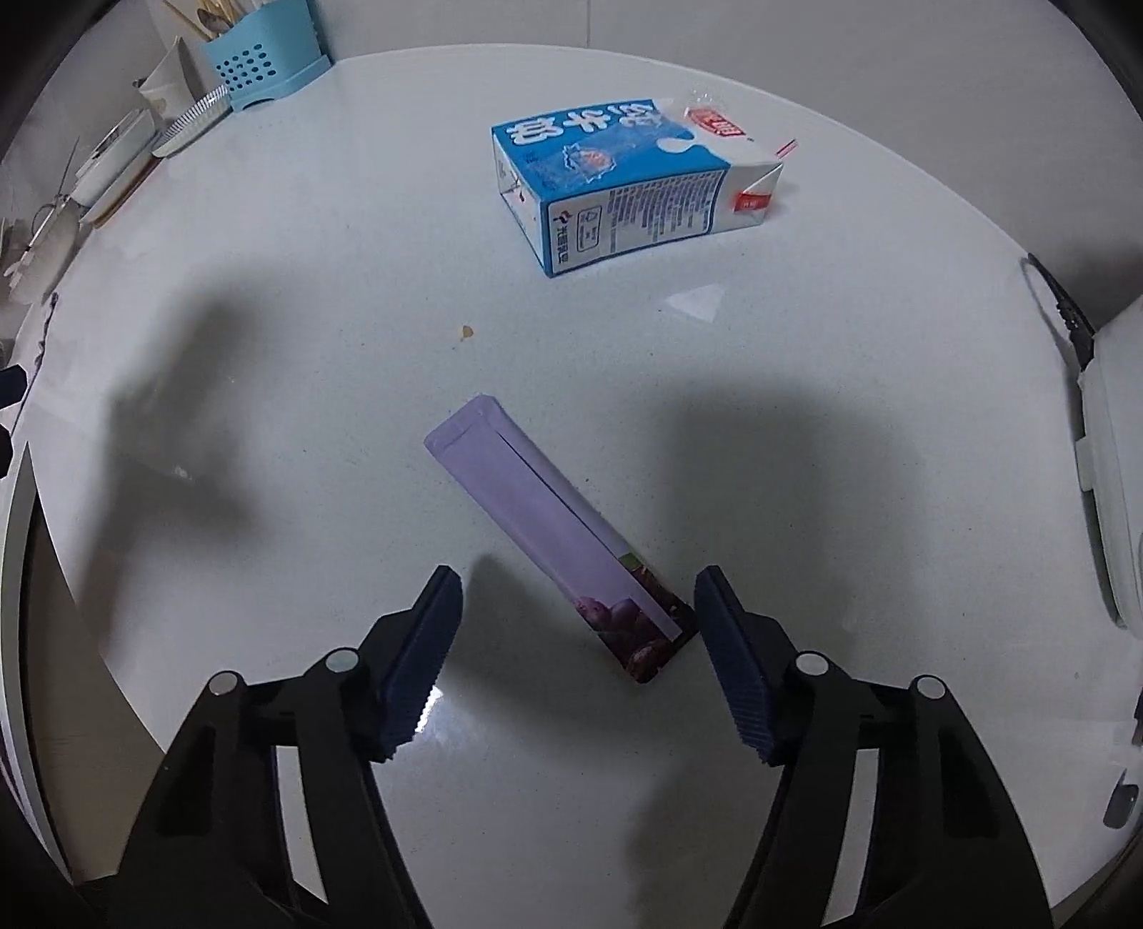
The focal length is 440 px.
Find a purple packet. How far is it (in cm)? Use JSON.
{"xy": [641, 620], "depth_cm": 12.6}
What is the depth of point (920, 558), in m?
0.13
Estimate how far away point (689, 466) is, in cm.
14.3
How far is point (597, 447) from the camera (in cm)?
14.5
